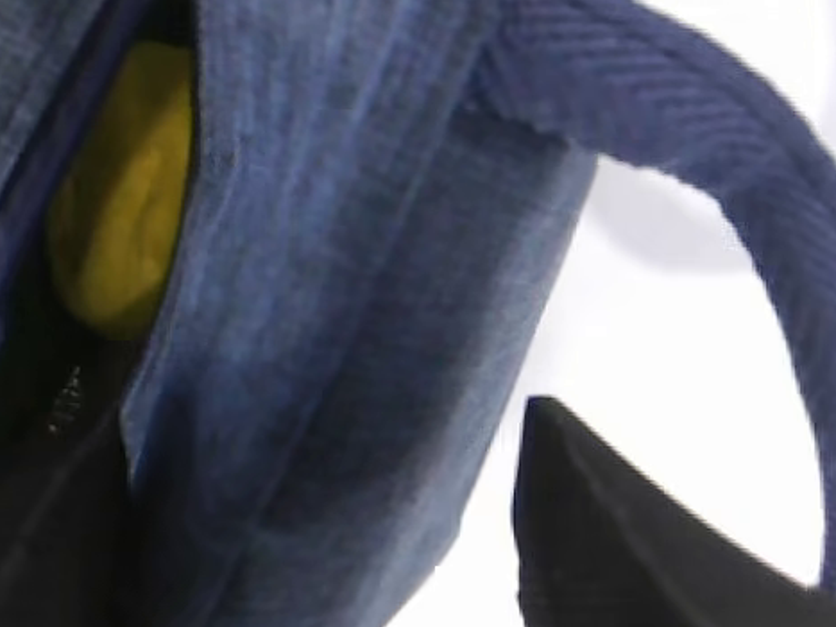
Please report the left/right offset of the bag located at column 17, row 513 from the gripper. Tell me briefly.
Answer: Maybe 0.030 meters left.
